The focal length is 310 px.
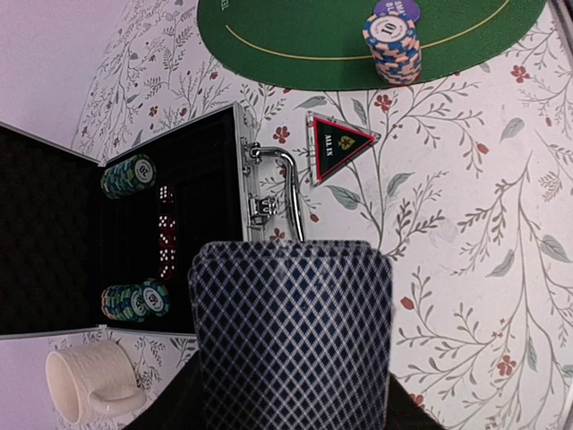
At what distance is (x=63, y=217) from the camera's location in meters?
0.278

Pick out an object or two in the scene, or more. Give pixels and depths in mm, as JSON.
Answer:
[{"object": "cream mug", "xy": [89, 383], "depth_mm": 244}, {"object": "card deck", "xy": [291, 331], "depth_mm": 67}]

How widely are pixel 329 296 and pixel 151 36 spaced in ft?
1.675

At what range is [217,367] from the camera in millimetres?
68

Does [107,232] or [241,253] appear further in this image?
[107,232]

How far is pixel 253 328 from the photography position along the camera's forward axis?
6.8 centimetres

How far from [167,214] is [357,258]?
0.258m

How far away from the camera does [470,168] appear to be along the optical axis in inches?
7.95

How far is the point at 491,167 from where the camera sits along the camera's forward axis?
195 millimetres

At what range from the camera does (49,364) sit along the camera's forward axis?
0.260m

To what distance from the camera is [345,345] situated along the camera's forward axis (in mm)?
65

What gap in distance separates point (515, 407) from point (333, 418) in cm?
21.3

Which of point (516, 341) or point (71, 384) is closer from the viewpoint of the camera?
point (516, 341)

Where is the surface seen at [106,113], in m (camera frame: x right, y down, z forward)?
(-0.284, -0.156, 0.417)

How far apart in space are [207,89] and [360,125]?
186 millimetres

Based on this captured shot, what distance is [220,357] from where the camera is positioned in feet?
0.224

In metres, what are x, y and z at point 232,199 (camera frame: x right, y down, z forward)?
(-0.041, -0.009, 0.241)

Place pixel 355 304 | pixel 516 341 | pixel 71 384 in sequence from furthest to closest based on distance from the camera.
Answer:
pixel 71 384 → pixel 516 341 → pixel 355 304
